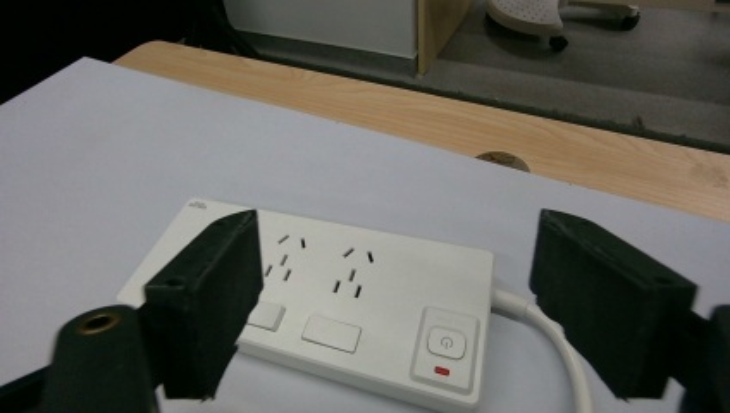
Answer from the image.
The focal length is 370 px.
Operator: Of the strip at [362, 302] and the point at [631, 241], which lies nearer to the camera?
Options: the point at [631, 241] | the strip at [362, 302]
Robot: the strip at [362, 302]
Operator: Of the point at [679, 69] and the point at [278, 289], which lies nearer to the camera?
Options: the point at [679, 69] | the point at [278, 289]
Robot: the point at [278, 289]
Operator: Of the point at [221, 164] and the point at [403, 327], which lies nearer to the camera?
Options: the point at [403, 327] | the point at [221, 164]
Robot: the point at [403, 327]
